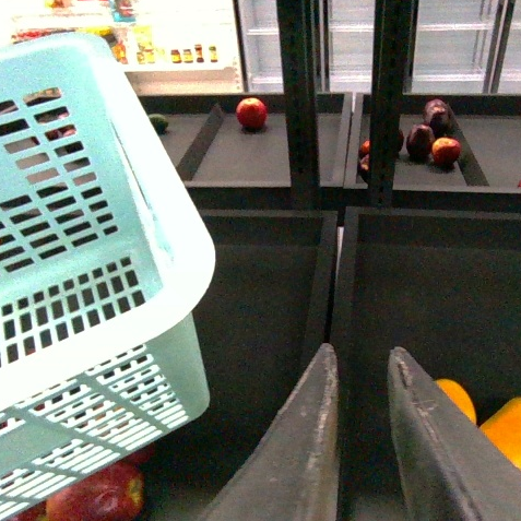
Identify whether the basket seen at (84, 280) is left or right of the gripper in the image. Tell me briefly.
The basket lies to the gripper's left.
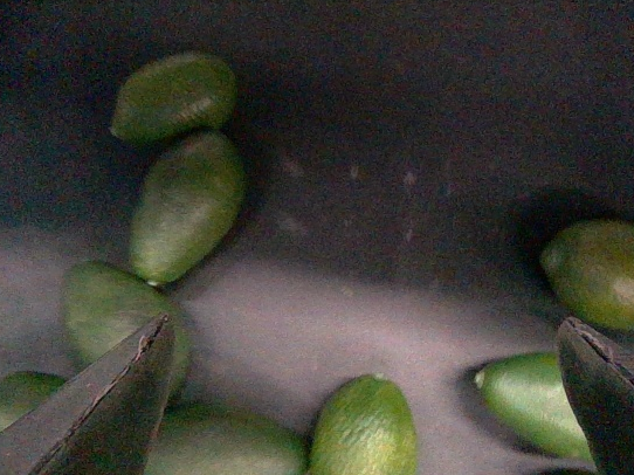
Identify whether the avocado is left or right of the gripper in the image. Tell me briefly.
The avocado lies to the gripper's right.
